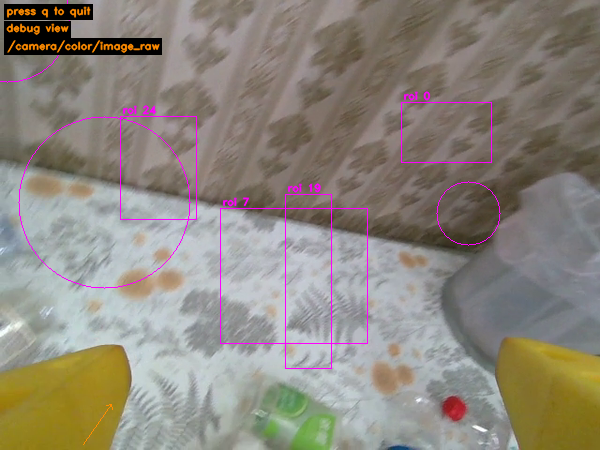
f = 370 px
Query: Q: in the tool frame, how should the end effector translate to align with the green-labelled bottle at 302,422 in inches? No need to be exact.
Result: 0 to the left, 11 down
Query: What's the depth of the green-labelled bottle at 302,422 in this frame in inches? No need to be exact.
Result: 15
